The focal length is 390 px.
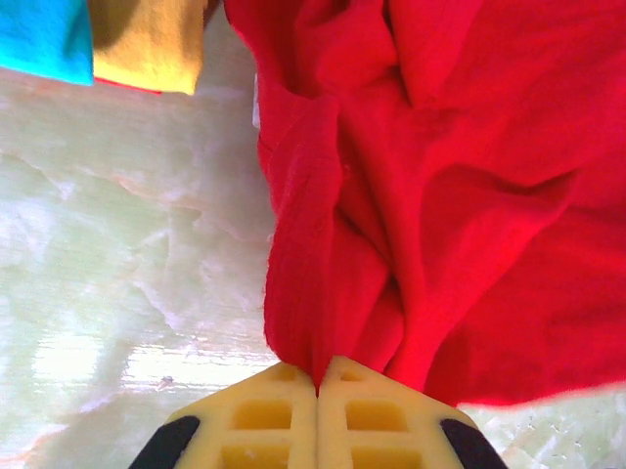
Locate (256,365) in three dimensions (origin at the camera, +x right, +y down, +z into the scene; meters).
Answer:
(-0.032, 0.075, 0.219)

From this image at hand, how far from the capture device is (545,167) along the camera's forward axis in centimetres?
23.6

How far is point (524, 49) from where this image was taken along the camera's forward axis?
223 mm

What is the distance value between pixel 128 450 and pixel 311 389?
0.181 meters

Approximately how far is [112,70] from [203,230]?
3.29 inches

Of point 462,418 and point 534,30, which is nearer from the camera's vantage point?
point 462,418

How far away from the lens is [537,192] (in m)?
0.238

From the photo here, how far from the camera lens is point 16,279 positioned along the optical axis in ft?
0.575

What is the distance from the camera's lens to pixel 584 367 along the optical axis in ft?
0.733

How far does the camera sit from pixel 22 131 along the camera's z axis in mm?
170

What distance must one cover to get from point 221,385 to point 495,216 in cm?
18.1

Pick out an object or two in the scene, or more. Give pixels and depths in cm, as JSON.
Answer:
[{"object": "table", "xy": [68, 362], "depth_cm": 18.7}]

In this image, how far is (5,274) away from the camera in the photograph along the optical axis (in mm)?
174

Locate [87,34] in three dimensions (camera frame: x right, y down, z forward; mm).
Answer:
(-76, -67, 128)

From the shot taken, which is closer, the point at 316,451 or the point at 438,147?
the point at 316,451

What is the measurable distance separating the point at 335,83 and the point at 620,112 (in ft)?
0.657

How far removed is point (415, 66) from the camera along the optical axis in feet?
0.619

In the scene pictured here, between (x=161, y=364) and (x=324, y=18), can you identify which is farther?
(x=161, y=364)
